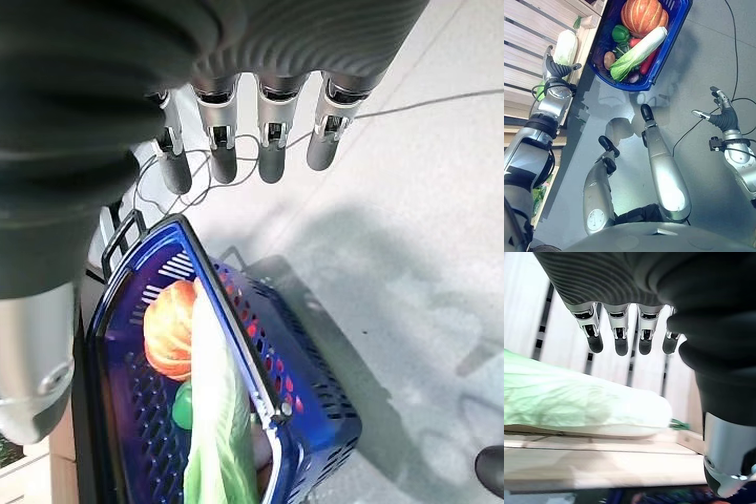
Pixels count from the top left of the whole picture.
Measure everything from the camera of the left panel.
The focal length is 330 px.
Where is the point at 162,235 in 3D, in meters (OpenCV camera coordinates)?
(-0.145, -0.026, 0.534)

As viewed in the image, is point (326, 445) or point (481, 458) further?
point (481, 458)

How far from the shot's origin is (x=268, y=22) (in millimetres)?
70

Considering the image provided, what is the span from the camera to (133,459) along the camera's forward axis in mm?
473

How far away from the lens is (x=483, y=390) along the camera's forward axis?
52.5 centimetres

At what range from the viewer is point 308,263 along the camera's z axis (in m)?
0.811

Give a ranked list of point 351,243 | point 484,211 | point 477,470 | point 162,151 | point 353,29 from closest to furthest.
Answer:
point 353,29 < point 162,151 < point 477,470 < point 484,211 < point 351,243

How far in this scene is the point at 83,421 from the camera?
46.2cm

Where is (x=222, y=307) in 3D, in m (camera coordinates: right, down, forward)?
(-0.036, 0.067, 0.400)

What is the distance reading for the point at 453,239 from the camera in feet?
2.047

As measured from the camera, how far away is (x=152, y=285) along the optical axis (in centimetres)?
60.8

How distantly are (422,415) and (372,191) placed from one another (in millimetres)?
462

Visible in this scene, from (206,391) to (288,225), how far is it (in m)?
0.558

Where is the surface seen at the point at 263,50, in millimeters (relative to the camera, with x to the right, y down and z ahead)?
(3, -47, 80)

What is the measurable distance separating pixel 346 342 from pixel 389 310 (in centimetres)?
10.7

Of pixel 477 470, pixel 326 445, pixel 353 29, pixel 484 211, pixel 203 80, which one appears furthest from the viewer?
pixel 484 211

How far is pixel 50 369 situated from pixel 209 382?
384 mm

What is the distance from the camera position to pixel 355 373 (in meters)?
0.654

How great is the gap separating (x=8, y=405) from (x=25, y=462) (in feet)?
1.531

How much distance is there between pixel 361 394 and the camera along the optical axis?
636mm

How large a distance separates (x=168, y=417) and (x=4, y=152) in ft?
1.992

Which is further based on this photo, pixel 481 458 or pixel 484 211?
pixel 484 211
